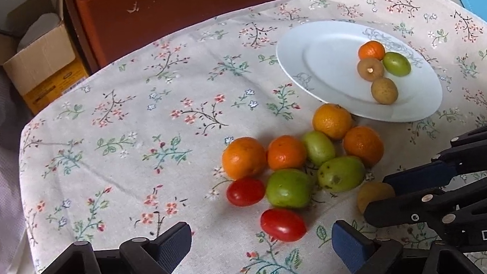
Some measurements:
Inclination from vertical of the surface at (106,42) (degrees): 0
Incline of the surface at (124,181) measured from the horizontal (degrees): 0
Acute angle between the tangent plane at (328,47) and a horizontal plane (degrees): 4
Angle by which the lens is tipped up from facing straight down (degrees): 41
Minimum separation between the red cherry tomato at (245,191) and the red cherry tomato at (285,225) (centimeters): 1.3
